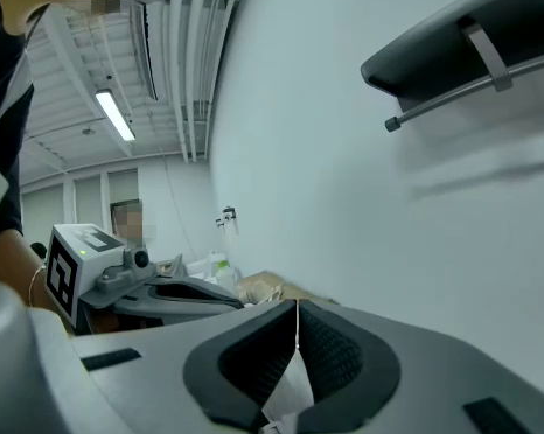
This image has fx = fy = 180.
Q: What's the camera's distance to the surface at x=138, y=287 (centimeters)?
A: 15 cm
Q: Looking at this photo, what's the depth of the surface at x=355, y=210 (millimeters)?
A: 338 mm
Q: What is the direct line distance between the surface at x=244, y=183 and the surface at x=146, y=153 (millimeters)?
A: 3444 mm
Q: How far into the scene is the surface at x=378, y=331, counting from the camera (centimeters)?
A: 6 cm
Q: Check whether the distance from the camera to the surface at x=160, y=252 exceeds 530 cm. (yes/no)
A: no
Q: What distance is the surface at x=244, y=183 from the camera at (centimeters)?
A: 116 cm
